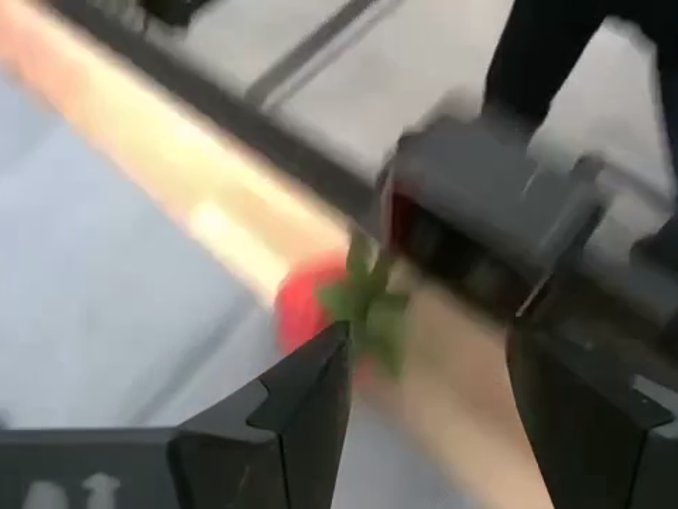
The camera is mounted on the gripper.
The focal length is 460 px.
* **viewer distance to the spot at pixel 269,201:** 17.8 cm.
* **depth of the spot at pixel 407,381:** 14.1 cm.
* **spatial distance the spot at pixel 418,439 to the spot at pixel 163,407:** 8.1 cm.
* **dist the spot at pixel 489,171 to the spot at pixel 206,300:** 10.8 cm.
* **sensor-to-spot at pixel 206,300 distance:** 16.3 cm.
